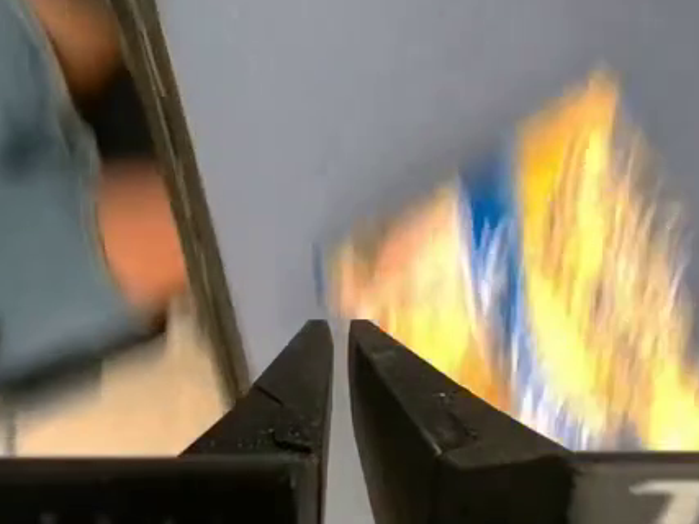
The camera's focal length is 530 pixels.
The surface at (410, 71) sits 8.2 in from the camera.
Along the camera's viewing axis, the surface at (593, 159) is 6.4 in out.
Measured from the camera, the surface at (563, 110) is 7.6 in away.
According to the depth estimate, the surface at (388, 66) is 8.3 in from the camera.
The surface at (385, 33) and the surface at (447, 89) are 1.3 in apart.
